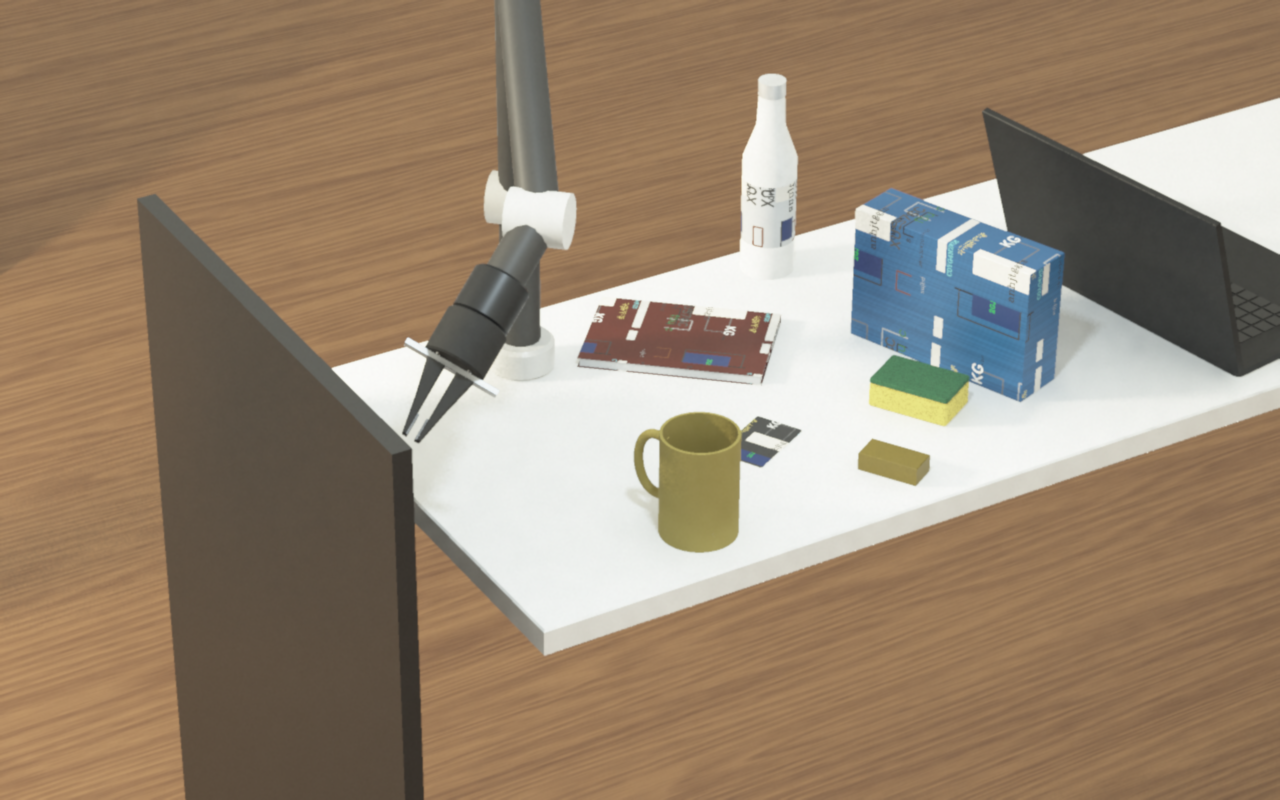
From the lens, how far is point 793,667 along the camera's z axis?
4.182m

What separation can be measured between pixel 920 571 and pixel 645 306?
2.863 feet

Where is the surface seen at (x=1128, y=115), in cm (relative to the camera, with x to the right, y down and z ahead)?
(80.4, -46.8, 551.5)

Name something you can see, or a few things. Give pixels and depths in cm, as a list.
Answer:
- card (764, 440): 342.7 cm
- box (893, 462): 335.5 cm

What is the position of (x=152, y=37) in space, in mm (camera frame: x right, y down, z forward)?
(-837, -622, 5749)

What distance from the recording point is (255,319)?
3.137m

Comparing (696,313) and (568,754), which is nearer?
(696,313)

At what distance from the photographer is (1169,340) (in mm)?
3602

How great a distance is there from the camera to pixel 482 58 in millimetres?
5685

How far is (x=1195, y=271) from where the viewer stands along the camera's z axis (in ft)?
11.413

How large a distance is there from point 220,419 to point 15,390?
59.92 inches

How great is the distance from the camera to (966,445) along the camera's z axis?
11.230 feet

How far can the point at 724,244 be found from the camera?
512.6 cm

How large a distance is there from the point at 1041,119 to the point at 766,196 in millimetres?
1924

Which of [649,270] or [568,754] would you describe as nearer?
[568,754]

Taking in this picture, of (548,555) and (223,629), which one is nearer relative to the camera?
(548,555)

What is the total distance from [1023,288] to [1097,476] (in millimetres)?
1181

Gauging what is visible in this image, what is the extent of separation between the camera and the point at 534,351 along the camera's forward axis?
3.512 metres
